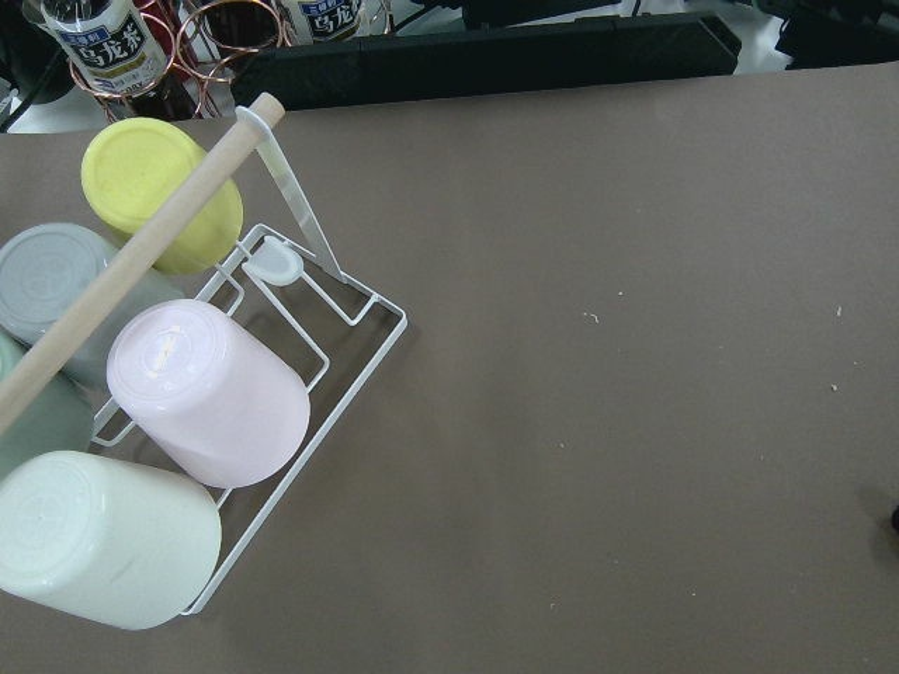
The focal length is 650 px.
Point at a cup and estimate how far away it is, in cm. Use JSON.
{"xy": [198, 382], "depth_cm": 27.1}
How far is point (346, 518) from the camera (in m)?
0.406
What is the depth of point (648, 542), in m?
0.396
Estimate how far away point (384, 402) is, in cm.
43.0
